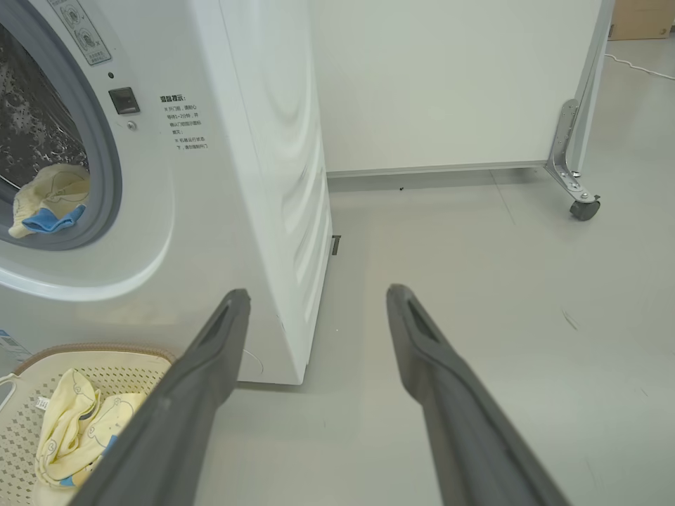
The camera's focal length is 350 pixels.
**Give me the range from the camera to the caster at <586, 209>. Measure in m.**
Approximately 0.835m

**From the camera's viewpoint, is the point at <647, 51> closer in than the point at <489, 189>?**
No

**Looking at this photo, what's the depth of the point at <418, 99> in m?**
Approximately 0.854m

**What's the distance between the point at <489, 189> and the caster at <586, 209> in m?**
Approximately 0.235m

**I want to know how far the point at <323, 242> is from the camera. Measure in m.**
Approximately 0.758m

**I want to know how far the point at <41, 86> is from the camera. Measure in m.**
Approximately 0.464m

